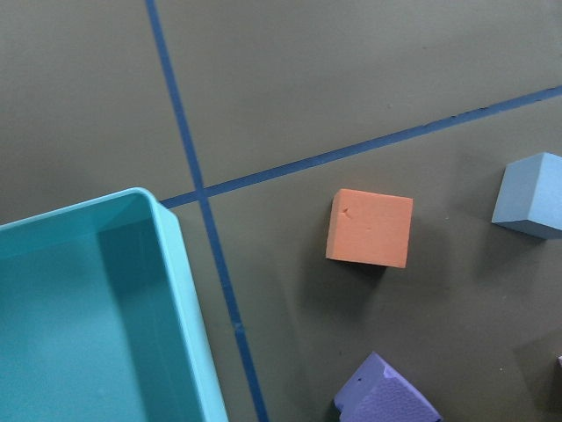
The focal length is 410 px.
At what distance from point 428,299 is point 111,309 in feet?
1.016

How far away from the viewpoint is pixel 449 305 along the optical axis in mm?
401

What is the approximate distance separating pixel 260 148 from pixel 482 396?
0.325m

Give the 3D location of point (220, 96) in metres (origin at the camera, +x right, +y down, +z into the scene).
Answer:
(-0.061, -0.118, 0.413)

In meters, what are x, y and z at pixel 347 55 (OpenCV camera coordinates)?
(0.067, -0.161, 0.418)

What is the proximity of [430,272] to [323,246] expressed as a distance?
4.27 inches

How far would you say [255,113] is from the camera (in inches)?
16.23

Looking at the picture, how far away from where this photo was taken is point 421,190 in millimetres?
408

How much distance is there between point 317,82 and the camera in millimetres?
416

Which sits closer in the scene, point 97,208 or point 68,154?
point 97,208

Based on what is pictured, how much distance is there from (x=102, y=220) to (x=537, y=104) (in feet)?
1.438

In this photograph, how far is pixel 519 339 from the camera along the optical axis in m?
0.399

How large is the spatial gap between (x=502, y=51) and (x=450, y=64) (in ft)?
0.185

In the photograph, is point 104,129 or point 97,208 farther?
point 104,129

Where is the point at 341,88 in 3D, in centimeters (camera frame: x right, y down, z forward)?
(6.1, -12.7, 41.5)

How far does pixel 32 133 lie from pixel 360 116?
1.083ft

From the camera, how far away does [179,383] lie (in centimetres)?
39.1

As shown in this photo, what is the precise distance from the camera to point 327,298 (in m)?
0.400

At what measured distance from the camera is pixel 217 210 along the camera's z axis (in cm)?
40.5

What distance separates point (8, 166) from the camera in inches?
15.95
